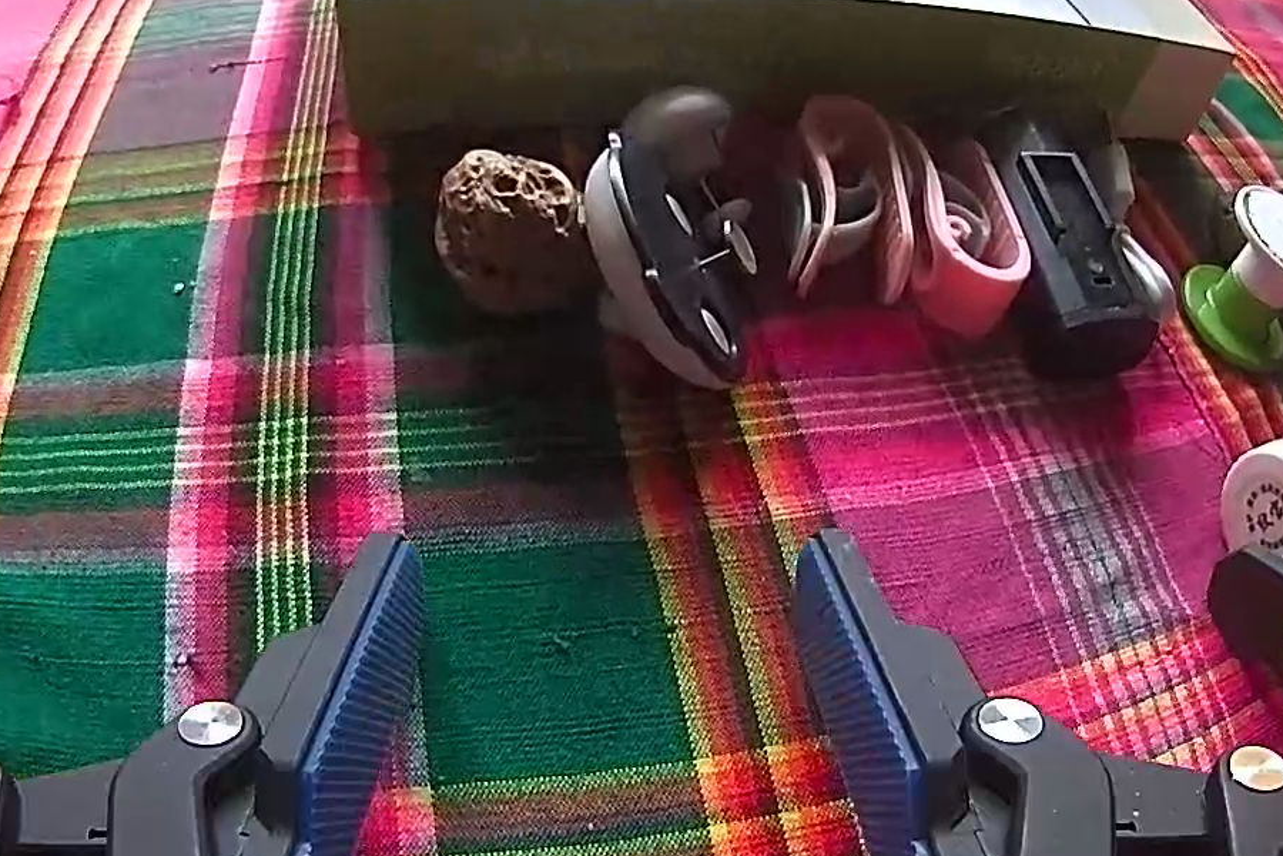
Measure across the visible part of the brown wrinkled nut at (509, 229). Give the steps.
True span ≈ 2.9 cm
Endpoints: (494, 151), (527, 313)
Span in pixels = sqrt((527 - 494)^2 + (313 - 151)^2) = 165 px
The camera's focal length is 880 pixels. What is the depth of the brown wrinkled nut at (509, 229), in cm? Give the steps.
Distance = focal length * true span / span in pixels = 880 * 2.9 / 165 = 15.5 cm
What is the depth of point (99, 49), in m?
0.206
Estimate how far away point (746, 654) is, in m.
0.124
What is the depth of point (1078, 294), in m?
0.153
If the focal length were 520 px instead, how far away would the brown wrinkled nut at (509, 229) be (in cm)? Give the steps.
Distance = focal length * true span / span in pixels = 520 * 2.9 / 165 = 9.1 cm
